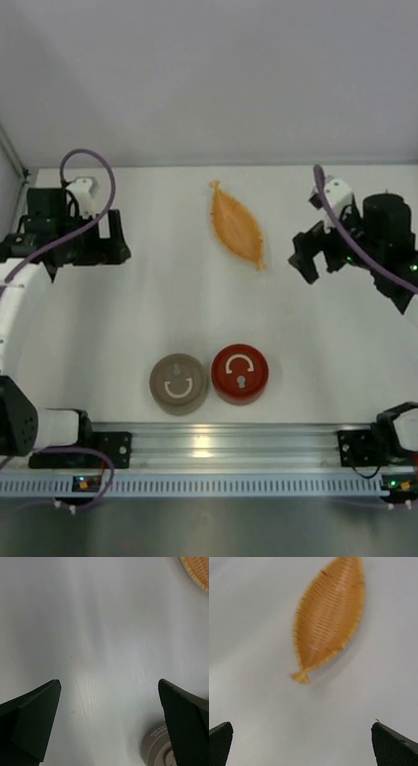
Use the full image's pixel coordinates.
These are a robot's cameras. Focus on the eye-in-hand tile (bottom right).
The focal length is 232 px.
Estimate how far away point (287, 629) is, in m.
0.408
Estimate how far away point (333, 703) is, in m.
0.383
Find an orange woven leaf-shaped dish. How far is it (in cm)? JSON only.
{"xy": [331, 615], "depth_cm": 40.8}
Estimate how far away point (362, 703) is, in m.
0.385
